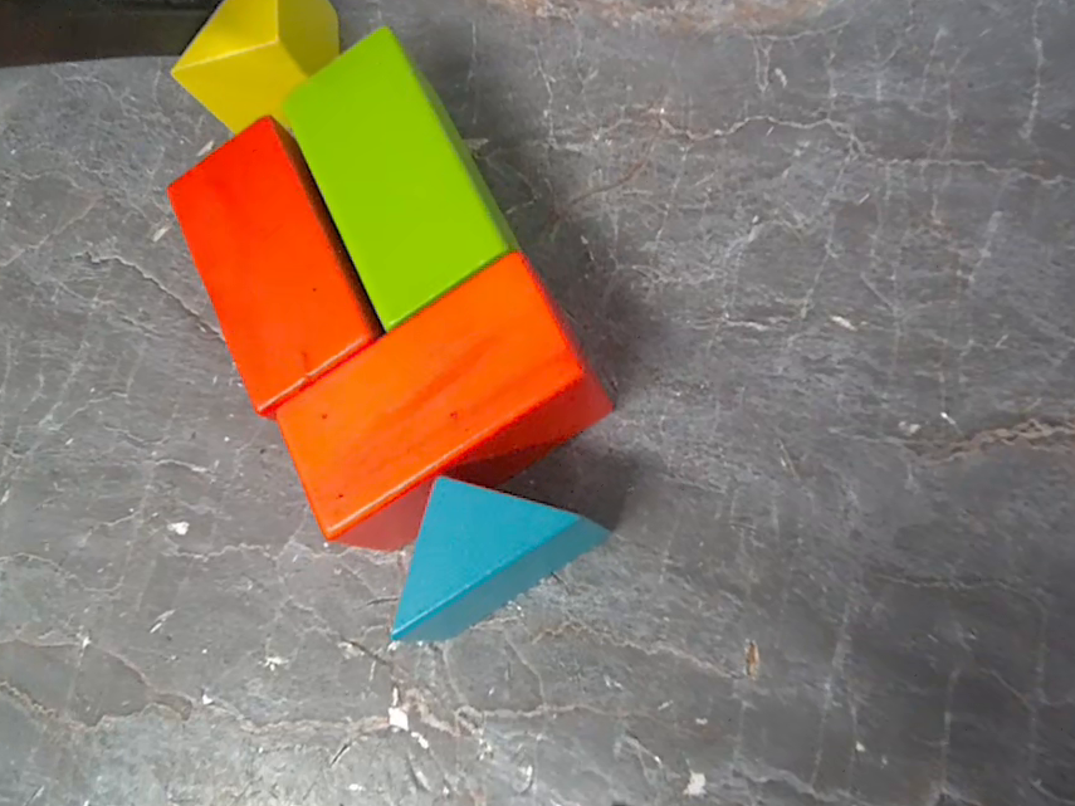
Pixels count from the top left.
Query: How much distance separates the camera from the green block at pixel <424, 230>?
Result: Around 17 centimeters.
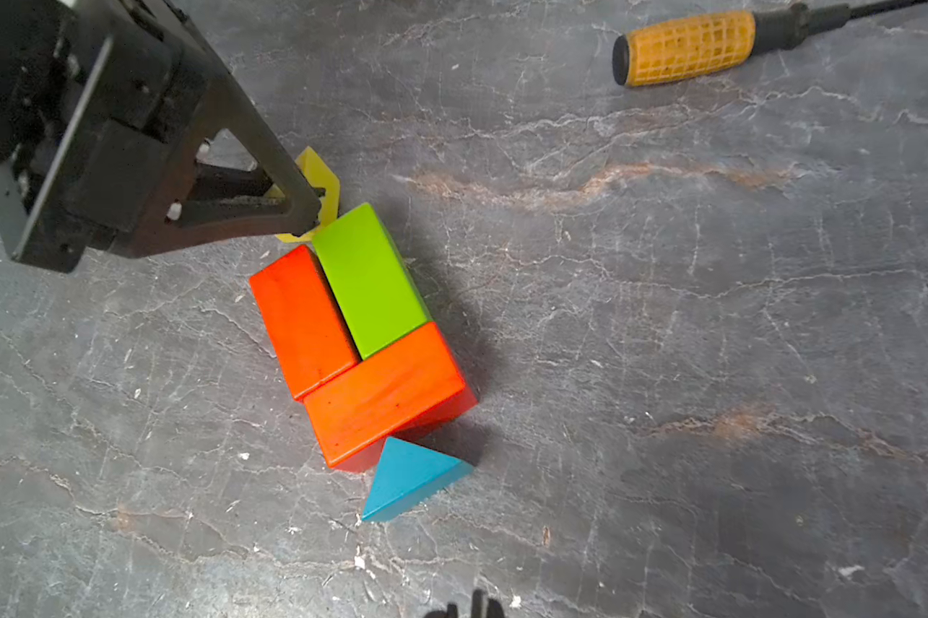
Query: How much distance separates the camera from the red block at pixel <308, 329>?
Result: Around 20 centimeters.
